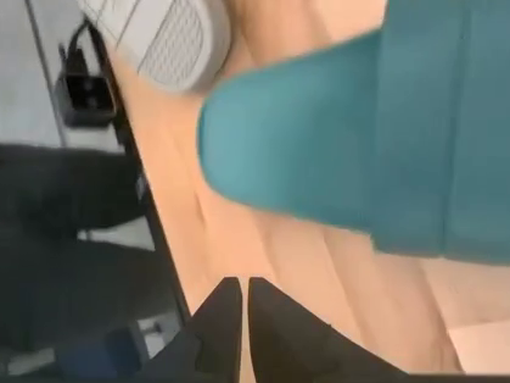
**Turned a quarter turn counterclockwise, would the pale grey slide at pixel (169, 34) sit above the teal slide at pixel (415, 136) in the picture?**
no

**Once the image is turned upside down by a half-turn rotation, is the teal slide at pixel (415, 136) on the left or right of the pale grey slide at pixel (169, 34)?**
left

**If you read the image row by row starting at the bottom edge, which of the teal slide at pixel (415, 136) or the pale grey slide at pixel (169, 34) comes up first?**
the teal slide

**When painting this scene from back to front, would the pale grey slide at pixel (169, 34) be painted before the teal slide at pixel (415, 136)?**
yes

